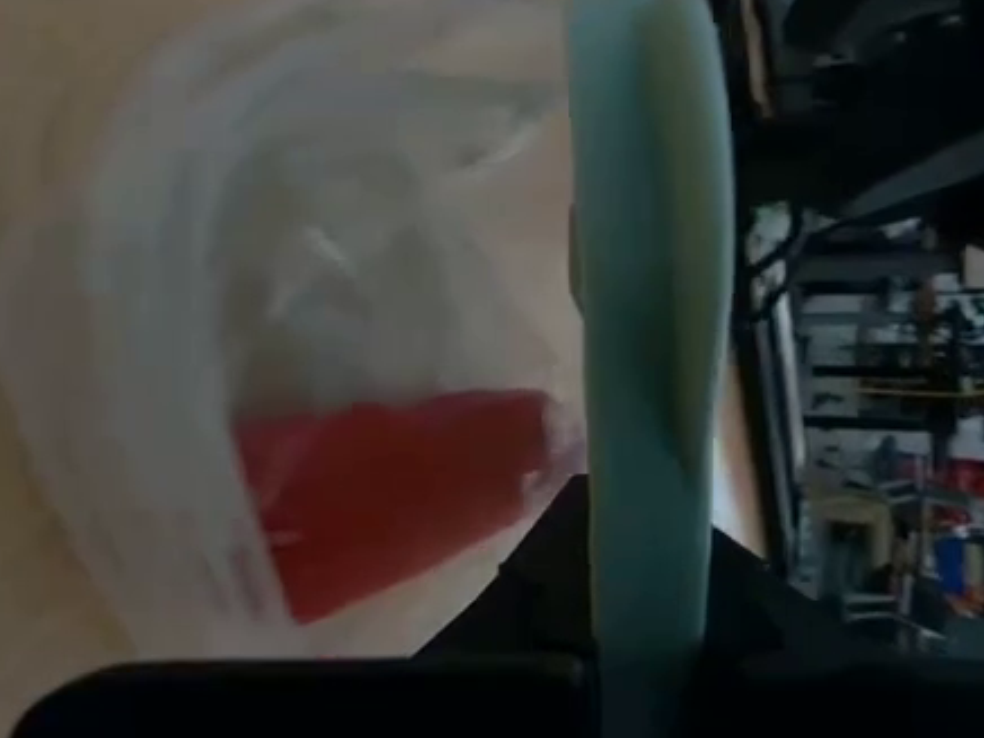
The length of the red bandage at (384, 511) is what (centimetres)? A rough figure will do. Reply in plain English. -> Roughly 8 cm.
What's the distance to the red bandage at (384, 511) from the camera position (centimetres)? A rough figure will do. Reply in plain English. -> Depth: 19 cm.
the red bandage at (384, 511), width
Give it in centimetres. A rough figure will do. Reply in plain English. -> My estimate is 5 cm.
